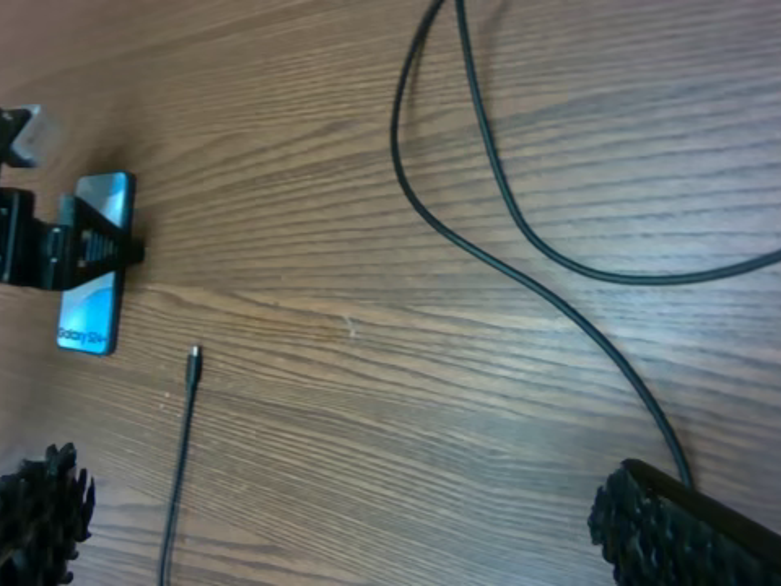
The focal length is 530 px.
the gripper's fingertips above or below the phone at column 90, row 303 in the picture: below
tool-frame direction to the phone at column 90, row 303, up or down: down
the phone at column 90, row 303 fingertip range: 0.422m
